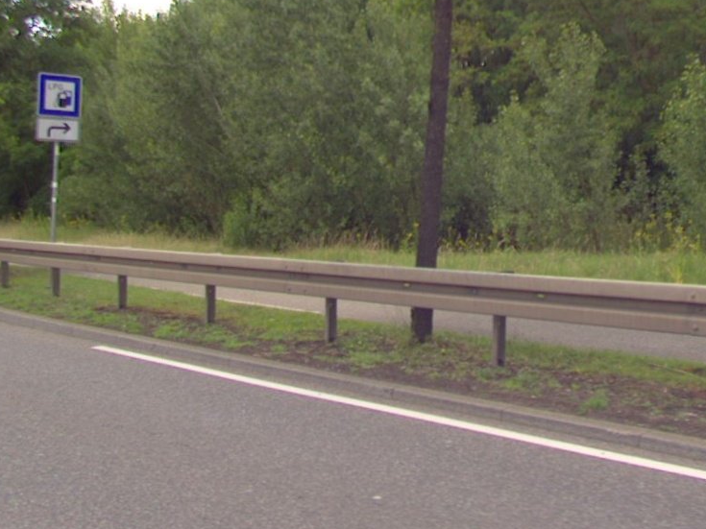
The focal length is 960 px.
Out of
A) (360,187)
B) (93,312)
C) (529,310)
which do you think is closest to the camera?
(529,310)

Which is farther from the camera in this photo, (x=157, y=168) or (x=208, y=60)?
(x=157, y=168)

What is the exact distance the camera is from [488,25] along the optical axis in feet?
112

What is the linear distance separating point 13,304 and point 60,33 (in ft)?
21.2

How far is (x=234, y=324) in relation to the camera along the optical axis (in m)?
10.6

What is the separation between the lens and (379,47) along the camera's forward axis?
20.0m

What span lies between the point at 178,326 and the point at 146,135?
47.6ft

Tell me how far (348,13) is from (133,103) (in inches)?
290

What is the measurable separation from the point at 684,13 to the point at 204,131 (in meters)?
12.8

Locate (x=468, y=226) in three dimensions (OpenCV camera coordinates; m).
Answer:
(2.53, -0.82, 20.72)

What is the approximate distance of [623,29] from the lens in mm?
22985

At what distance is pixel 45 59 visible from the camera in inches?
680

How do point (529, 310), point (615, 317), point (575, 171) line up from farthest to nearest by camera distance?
point (575, 171) → point (529, 310) → point (615, 317)

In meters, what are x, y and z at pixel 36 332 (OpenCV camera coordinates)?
(-3.47, 0.71, 11.19)

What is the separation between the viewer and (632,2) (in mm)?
22002

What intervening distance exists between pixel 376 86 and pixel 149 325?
852cm

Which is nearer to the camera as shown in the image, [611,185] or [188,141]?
[611,185]

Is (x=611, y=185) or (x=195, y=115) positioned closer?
(x=611, y=185)

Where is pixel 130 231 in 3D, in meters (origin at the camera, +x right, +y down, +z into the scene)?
(-6.17, -0.95, 27.67)

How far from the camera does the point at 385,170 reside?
17.6 metres

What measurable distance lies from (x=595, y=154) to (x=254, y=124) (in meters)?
9.36

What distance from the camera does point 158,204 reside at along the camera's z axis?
2703 cm

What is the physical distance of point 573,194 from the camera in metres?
15.8
